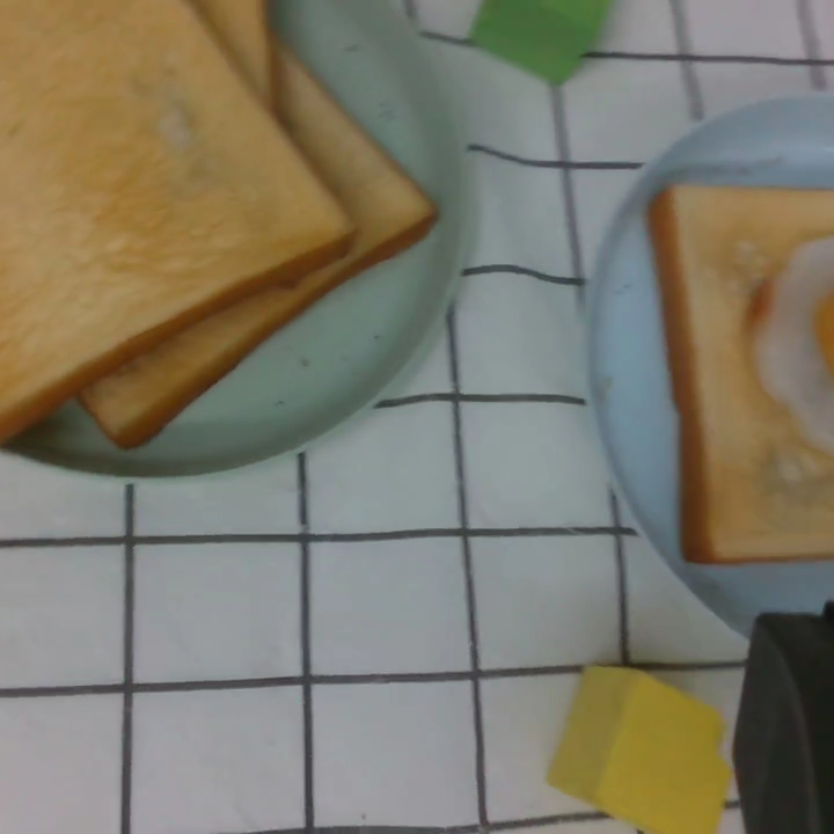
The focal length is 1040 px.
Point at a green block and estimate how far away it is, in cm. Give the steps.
Location: (554, 36)
Edge pixels: (474, 41), (595, 41)
Apparent span = 595 - 474 = 121 px
Actual span: about 4.0 cm
Distance = focal length * actual span / apparent span = 1040 * 4.0 / 121 = 34.4 cm
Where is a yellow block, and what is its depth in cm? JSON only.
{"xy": [636, 762], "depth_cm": 26.7}
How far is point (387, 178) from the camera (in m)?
0.30
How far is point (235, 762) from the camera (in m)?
0.28
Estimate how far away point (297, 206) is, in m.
0.26
